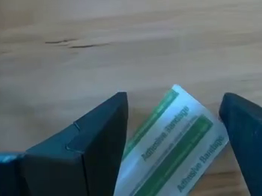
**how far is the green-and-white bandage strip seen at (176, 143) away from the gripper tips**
1.7 cm

